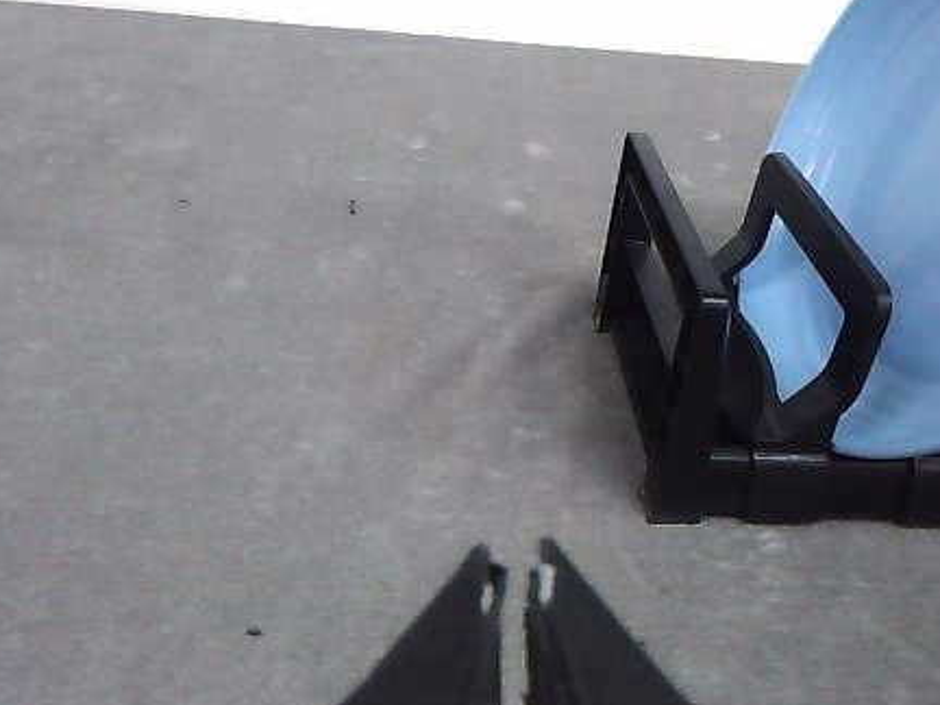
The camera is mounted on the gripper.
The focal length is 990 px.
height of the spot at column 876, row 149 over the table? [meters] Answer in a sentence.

Measured up from the table, the spot at column 876, row 149 is at 0.076 m.

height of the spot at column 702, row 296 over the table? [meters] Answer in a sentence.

Relative to the table, the height of the spot at column 702, row 296 is 0.077 m.

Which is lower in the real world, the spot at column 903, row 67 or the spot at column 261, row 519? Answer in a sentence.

The one that's lower is the spot at column 261, row 519.

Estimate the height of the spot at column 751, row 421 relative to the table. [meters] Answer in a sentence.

Relative to the table, the height of the spot at column 751, row 421 is 0.024 m.

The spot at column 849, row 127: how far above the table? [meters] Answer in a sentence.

Relative to the table, the height of the spot at column 849, row 127 is 0.079 m.

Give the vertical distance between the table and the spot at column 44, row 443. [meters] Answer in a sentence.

The spot at column 44, row 443 is 0.000 m above the table.

